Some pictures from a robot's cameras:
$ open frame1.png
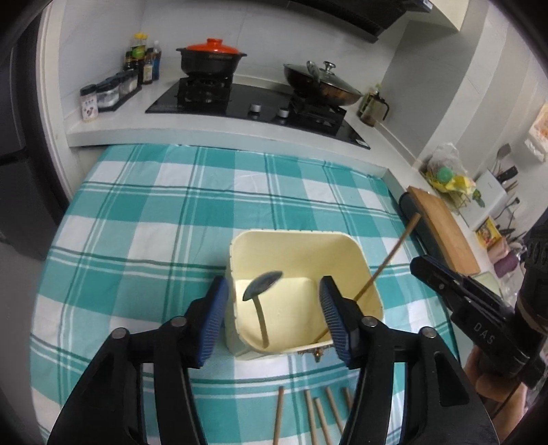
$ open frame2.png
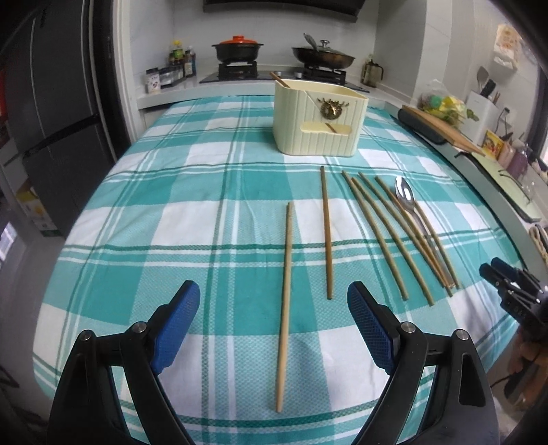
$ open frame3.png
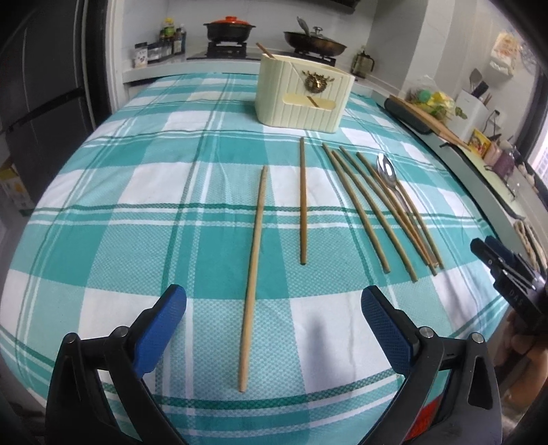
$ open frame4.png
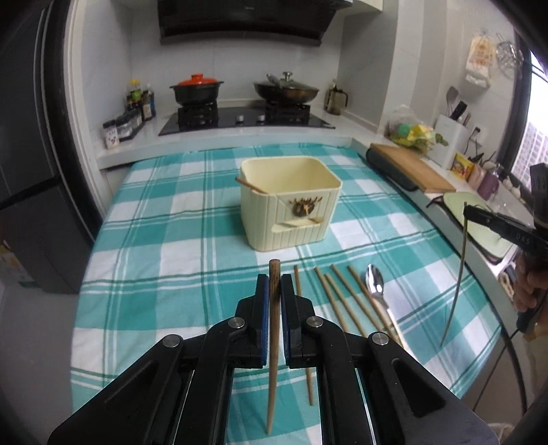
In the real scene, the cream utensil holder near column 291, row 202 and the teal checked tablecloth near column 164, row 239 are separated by 25 centimeters, point to point.
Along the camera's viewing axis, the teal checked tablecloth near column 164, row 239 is 37 centimeters out.
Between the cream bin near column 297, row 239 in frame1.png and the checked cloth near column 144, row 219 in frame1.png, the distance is 27 centimeters.
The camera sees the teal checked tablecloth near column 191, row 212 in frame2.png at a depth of 25 centimeters.
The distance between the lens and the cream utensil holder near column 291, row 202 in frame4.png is 31 centimeters.
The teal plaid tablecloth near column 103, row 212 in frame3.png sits 17 centimeters from the camera.
